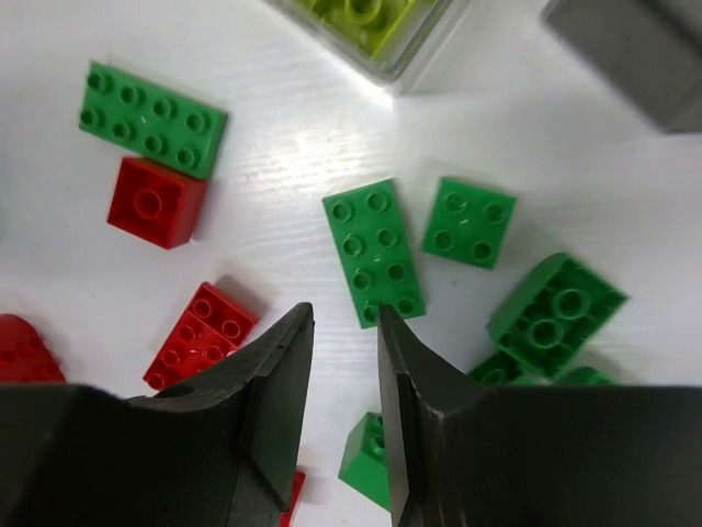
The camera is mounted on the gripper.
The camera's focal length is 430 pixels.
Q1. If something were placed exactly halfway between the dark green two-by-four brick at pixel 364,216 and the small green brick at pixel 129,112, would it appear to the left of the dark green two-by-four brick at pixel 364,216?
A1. yes

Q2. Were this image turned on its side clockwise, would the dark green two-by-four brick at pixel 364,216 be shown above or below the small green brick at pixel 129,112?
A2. below

